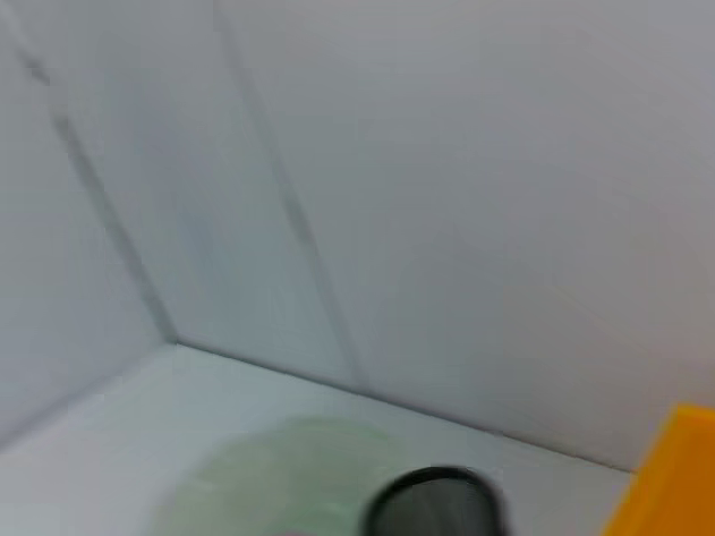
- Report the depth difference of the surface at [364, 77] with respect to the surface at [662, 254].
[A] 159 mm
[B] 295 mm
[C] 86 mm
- C
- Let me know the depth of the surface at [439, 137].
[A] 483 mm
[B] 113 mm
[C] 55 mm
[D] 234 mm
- A
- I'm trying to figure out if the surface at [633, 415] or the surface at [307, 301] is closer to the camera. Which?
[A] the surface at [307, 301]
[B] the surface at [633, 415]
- B
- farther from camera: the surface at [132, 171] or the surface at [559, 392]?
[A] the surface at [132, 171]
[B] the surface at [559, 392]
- A
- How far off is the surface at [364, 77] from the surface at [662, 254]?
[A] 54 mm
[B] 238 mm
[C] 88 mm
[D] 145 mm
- B
